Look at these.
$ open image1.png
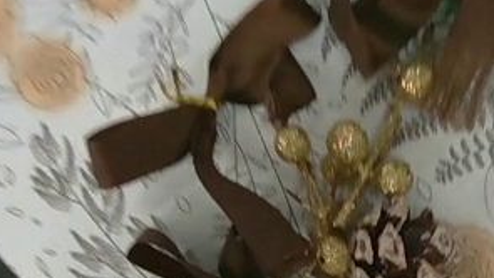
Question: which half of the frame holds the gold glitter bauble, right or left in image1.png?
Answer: right

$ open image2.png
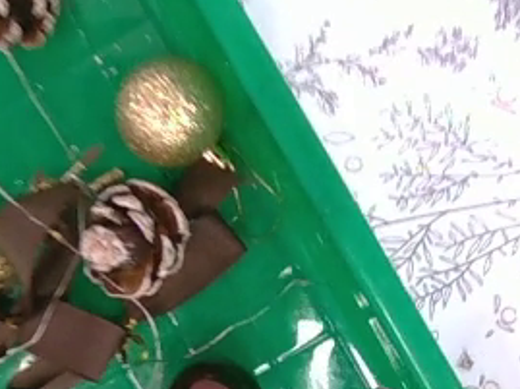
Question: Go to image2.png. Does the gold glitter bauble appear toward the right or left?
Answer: left

